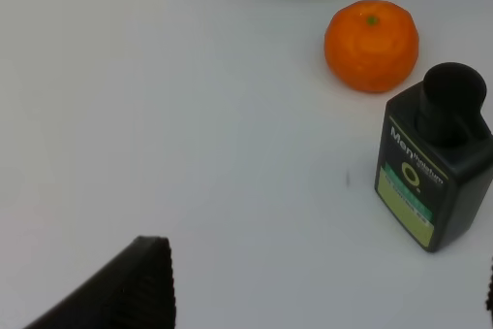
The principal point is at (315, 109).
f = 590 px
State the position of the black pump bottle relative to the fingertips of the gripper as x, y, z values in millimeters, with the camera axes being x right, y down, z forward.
[62, 0, 195]
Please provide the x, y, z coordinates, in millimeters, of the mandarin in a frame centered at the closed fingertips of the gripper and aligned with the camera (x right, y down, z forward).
[38, -78, 312]
